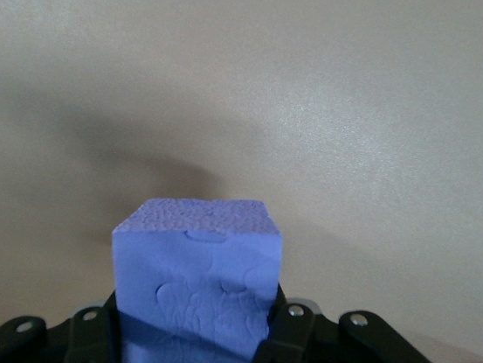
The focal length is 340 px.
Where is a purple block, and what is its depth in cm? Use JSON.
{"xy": [197, 262], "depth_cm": 11.1}
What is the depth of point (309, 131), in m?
0.228
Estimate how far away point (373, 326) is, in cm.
10.2
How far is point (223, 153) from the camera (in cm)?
23.1
